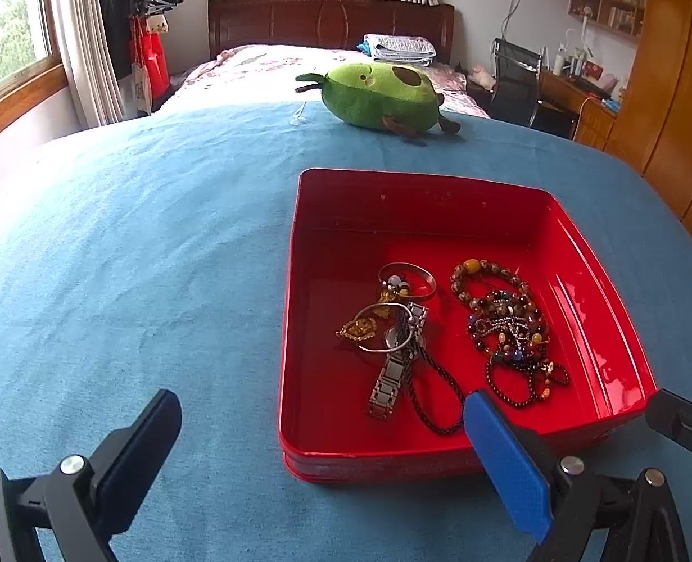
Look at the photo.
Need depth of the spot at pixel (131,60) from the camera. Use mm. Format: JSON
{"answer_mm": 1509}
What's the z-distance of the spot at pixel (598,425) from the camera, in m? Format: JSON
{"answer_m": 0.149}
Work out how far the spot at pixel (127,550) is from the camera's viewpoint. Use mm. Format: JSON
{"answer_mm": 127}
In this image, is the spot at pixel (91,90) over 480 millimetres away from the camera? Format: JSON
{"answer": true}
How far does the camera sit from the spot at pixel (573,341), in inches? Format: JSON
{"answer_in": 10.1}
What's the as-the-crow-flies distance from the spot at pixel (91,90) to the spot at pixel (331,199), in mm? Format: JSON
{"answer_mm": 1787}
